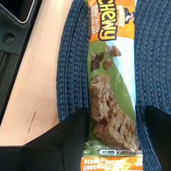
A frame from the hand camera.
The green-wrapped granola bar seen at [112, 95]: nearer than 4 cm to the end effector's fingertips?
Yes.
